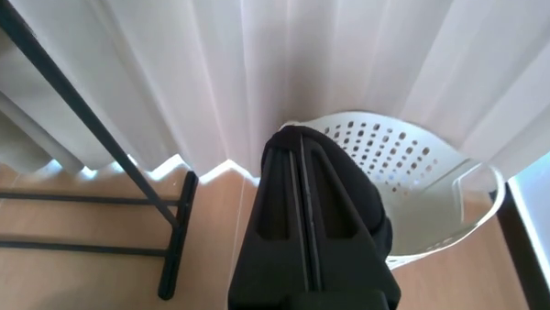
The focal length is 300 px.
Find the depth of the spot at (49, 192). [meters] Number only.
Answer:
1.023
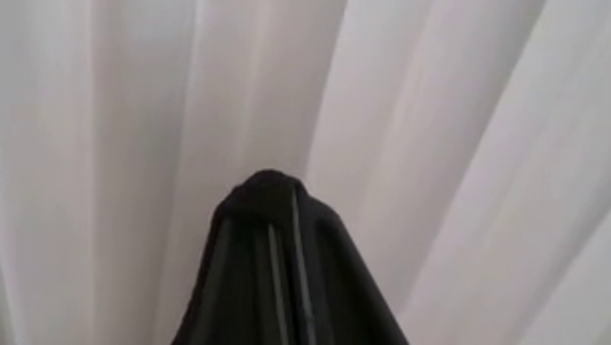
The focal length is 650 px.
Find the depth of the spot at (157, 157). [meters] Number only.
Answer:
0.757
